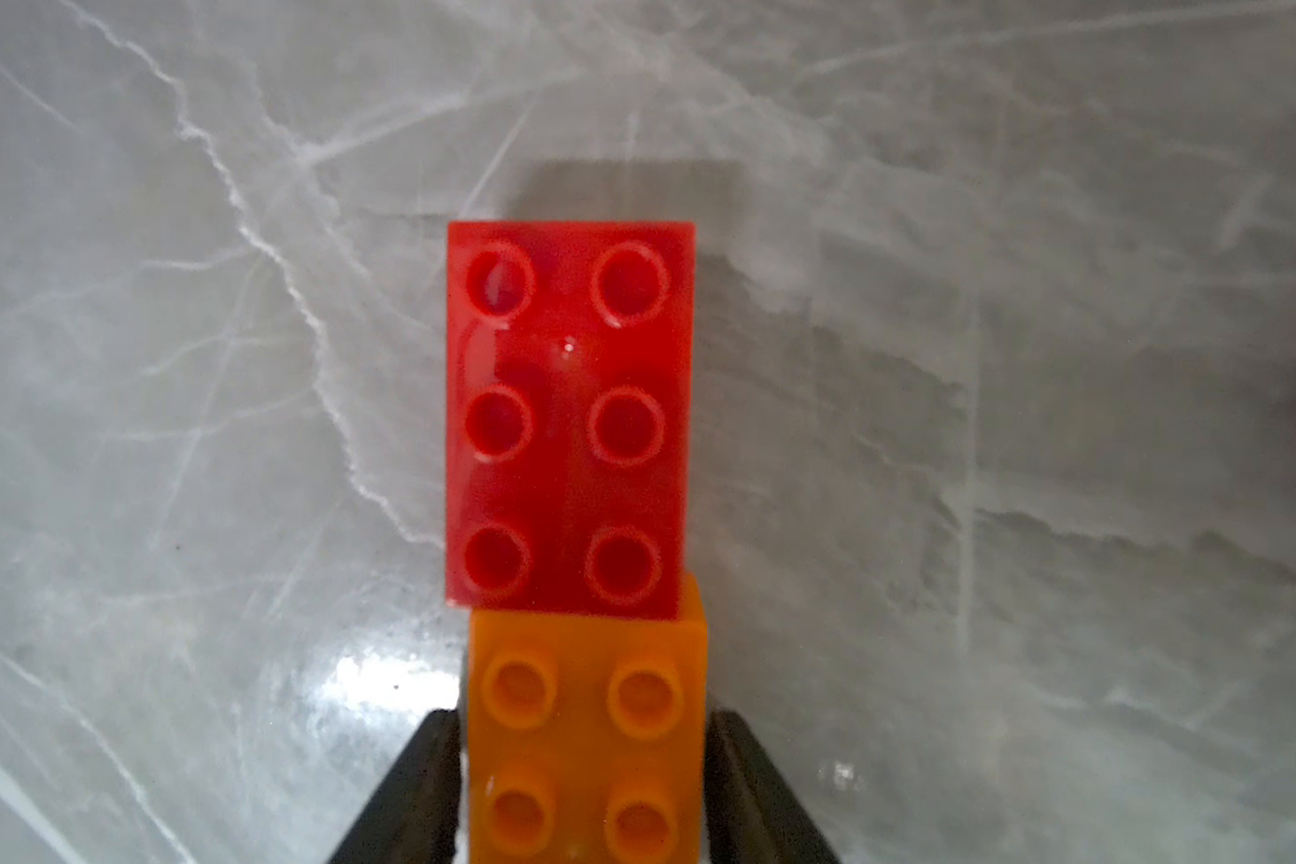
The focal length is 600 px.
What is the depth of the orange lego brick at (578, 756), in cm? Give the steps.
True size ≈ 3.1 cm
Edge pixels: (469, 756), (702, 756)
Size in pixels = 702 - 469 = 233 px
Distance = focal length × true size / size in pixels = 600 × 3.1 / 233 = 8.0 cm
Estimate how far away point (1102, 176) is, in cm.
8.7
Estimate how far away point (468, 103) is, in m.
0.095
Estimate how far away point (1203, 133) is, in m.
0.085
